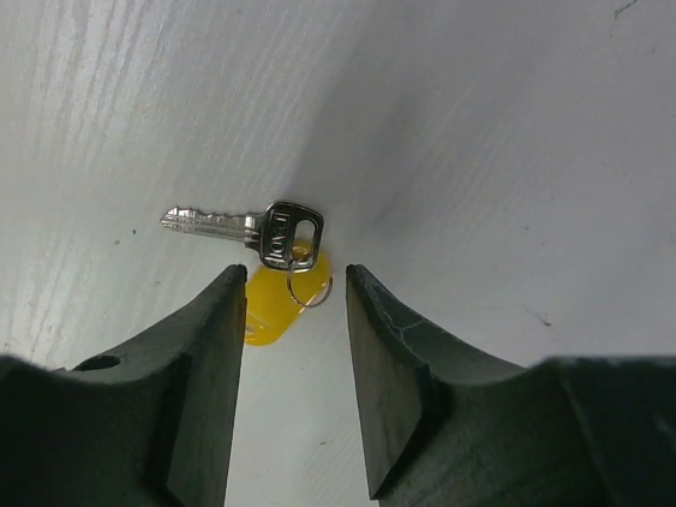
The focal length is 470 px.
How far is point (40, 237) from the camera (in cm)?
15.9
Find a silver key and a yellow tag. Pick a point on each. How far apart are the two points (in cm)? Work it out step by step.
Silver key: pixel (267, 231), depth ≈ 15.4 cm
Yellow tag: pixel (271, 309), depth ≈ 17.1 cm
Offset across the image ≈ 2.9 cm
Depth offset = 17.1 - 15.4 = 1.7 cm
Distance = sqrt(offset across the image^2 + depth offset^2) = sqrt(2.9^2 + 1.7^2) = 3.4 cm
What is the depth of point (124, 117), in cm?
13.8
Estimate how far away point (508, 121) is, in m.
0.138
